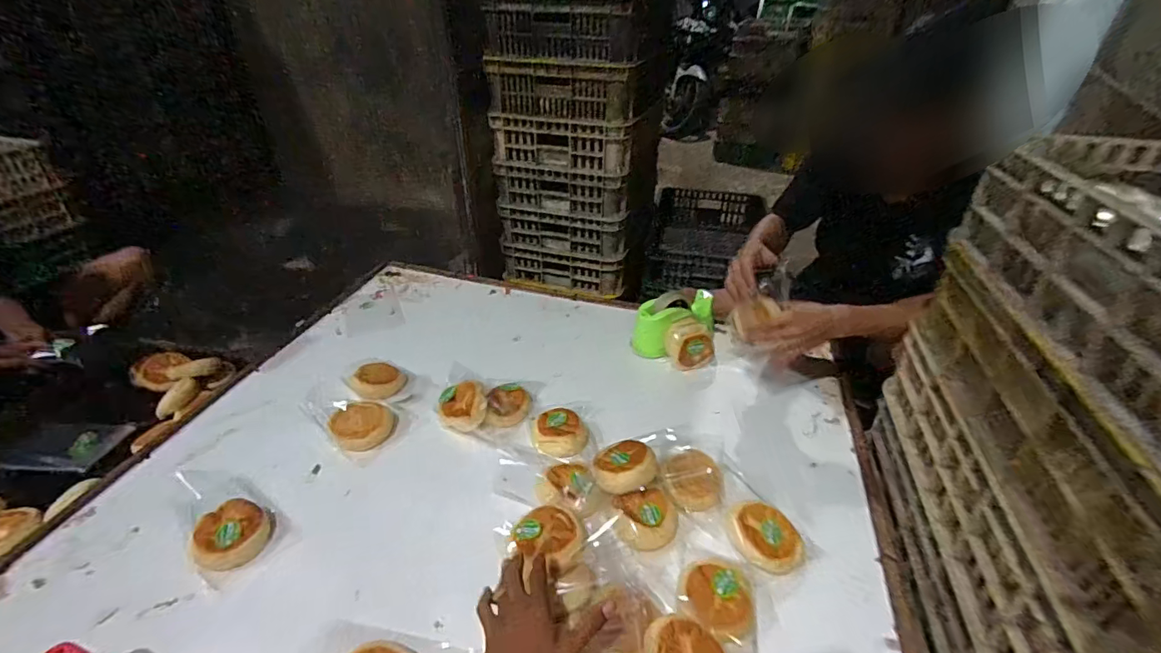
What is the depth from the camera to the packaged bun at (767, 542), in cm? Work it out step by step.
Edge pixels: (737, 505), (795, 569)
True size across the line of sight ≈ 12.1 cm
Size in pixels = √((795 - 737)² + (569 - 505)²) = 86 px
Focal length ≈ 500 px
Distance from the camera = focal length · true size / size in pixels = 500 · 12.1 / 86 = 70.3 cm
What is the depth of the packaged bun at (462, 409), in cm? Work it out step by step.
Edge pixels: (464, 380), (464, 433)
True size across the line of sight ≈ 9.6 cm
Size in pixels = 433 - 380 = 53 px
Distance from the camera = focal length · true size / size in pixels = 500 · 9.6 / 53 = 90.6 cm
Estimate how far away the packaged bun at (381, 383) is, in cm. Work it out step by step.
Edge pixels: (347, 381), (408, 381)
True size across the line of sight ≈ 11.9 cm
Size in pixels = 408 - 347 = 61 px
Distance from the camera = focal length · true size / size in pixels = 500 · 11.9 / 61 = 97.5 cm
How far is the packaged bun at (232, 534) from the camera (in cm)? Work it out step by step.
Edge pixels: (191, 534), (272, 534)
True size across the line of sight ≈ 11.8 cm
Size in pixels = 272 - 191 = 81 px
Distance from the camera = focal length · true size / size in pixels = 500 · 11.8 / 81 = 72.8 cm
